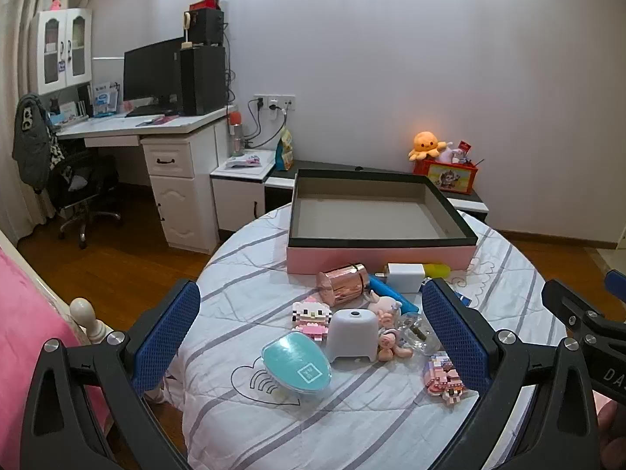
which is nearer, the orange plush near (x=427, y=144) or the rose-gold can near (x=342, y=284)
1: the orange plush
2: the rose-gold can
2
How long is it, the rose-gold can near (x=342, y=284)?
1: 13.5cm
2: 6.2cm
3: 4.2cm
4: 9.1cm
2
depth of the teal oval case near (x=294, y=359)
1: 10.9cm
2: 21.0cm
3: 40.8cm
2
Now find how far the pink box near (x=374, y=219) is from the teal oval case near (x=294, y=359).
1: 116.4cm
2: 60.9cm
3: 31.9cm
3
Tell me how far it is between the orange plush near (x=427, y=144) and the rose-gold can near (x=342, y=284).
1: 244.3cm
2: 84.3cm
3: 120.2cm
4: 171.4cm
3
